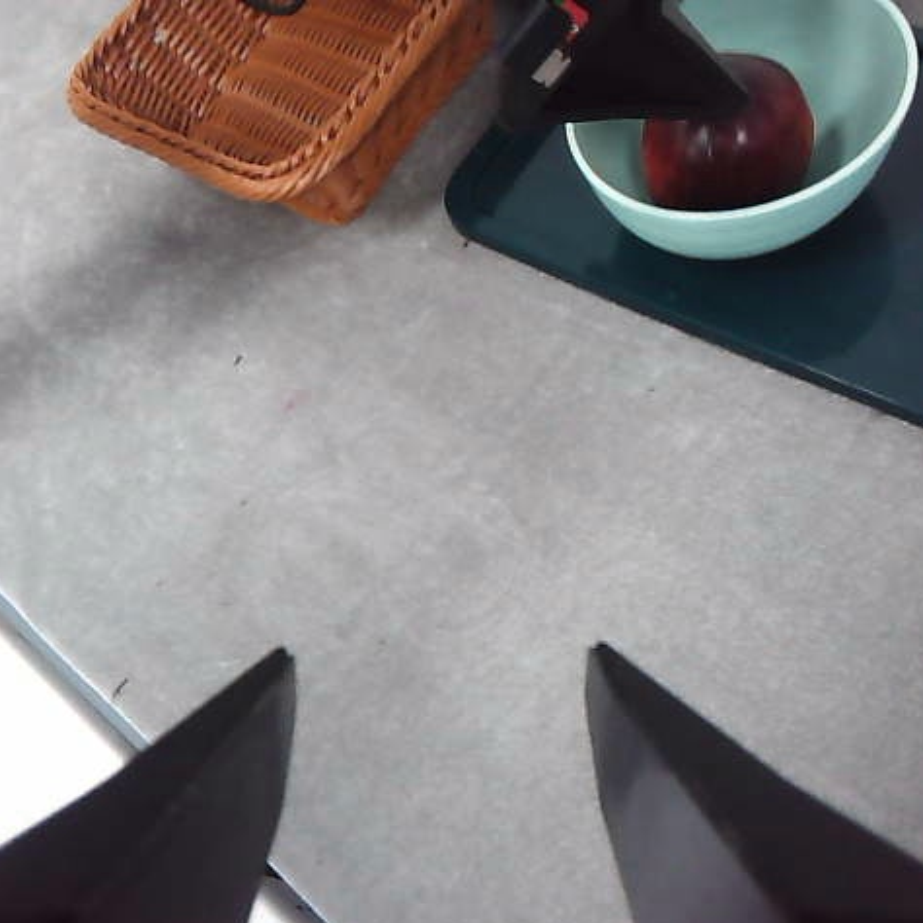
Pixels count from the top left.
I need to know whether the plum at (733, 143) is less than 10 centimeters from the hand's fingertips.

nope

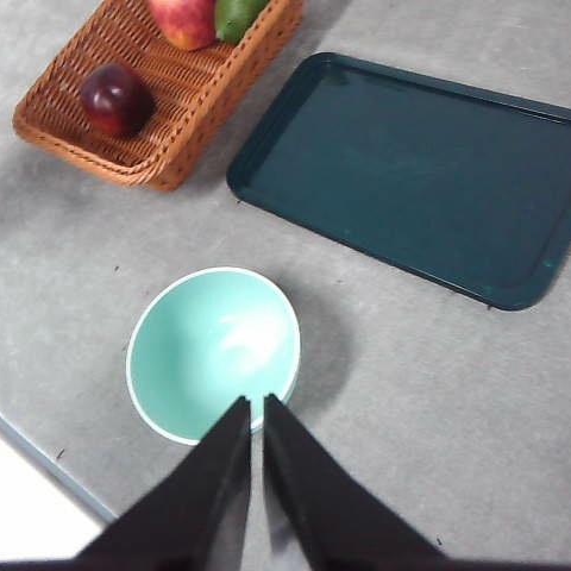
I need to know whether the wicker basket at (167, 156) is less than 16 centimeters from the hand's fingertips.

nope

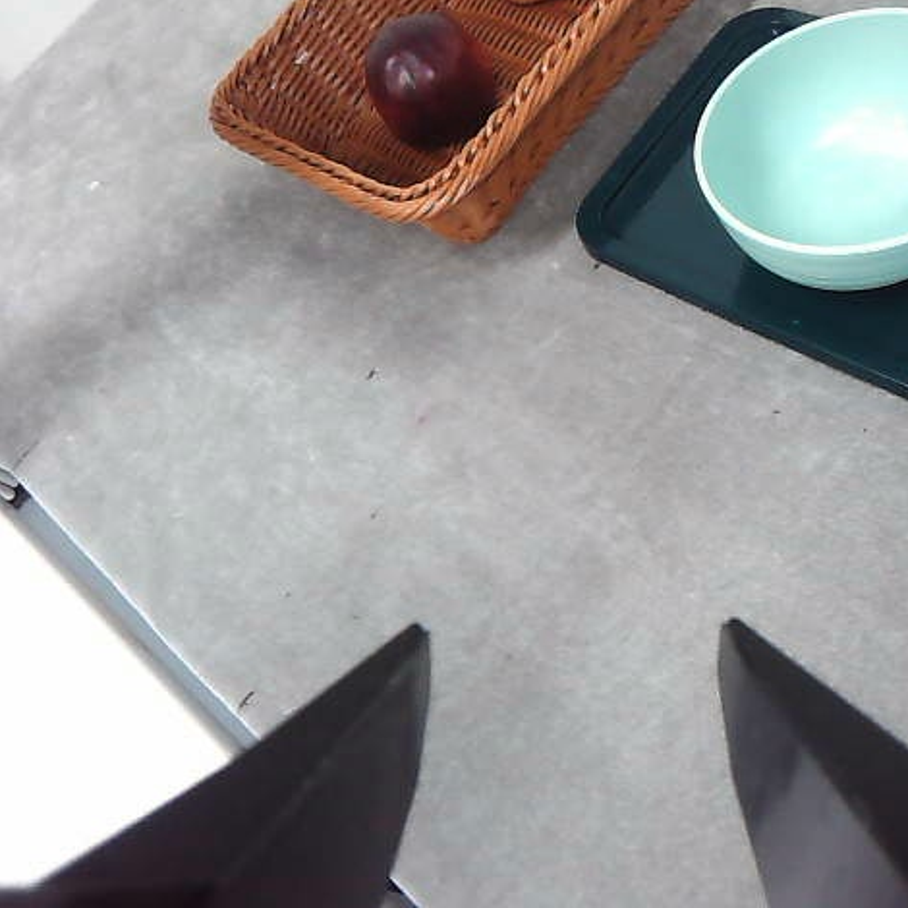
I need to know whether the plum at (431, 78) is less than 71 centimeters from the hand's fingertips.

yep

